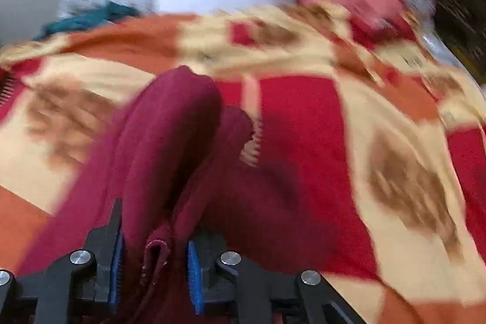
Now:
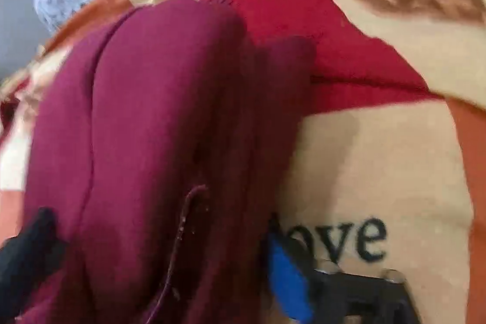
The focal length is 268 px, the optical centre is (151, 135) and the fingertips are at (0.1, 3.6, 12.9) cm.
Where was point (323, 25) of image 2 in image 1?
[337, 200]
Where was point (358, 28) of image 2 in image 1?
[357, 210]
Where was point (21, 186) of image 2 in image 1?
[19, 190]
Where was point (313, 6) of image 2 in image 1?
[337, 177]
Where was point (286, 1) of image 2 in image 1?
[322, 162]
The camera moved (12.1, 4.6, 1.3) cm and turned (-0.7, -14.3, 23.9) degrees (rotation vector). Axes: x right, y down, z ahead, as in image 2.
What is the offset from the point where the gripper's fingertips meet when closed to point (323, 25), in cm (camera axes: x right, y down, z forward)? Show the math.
Same point in image 1: (337, 200)
Lens distortion: too large to triangulate
Depth by eye ≈ 14.9 cm
Right of the camera ≈ 12.2 cm
Down from the camera ≈ -7.8 cm
From the fingertips = (right, down, depth) - fingertips = (12.2, -7.8, 14.9) - (0.1, 3.6, 12.9) = (12.1, -11.4, 2.0) cm
If I closed now, would that point be between the fingertips? no
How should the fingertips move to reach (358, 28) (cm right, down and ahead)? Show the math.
Same point in image 1: (357, 210)
Lens distortion: too large to triangulate
Depth by eye ≈ 13.1 cm
Right of the camera ≈ 14.2 cm
Down from the camera ≈ -7.4 cm
From the fingertips = (right, down, depth) - fingertips = (14.2, -7.4, 13.1) - (0.1, 3.6, 12.9) = (14.1, -11.0, 0.2) cm
If I closed now, would that point be between the fingertips? no
